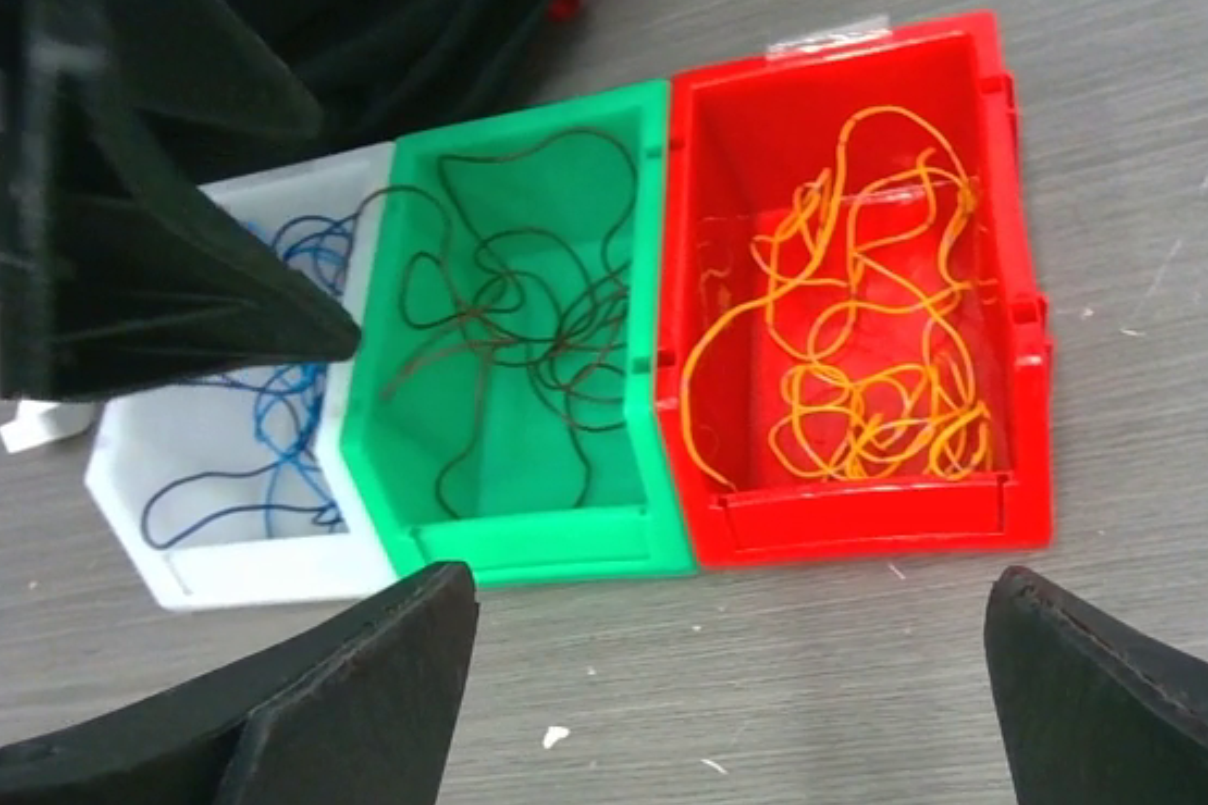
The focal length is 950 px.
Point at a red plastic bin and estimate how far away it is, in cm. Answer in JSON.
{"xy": [762, 107], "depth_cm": 35.5}
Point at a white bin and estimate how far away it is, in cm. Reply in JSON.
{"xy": [173, 429], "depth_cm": 39.7}
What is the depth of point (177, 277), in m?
0.225
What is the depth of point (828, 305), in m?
0.382
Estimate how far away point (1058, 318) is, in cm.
35.8
